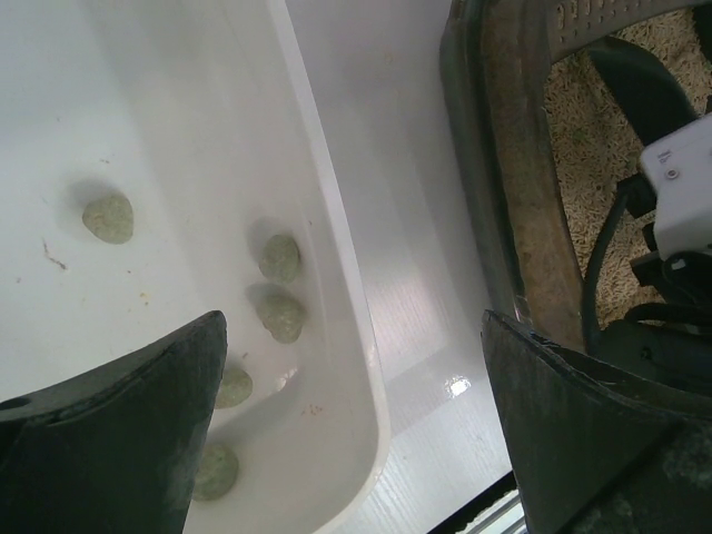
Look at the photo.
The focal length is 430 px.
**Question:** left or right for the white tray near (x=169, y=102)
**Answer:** Left, no doubt.

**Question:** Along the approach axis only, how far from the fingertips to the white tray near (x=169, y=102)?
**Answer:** Around 138 millimetres to go.

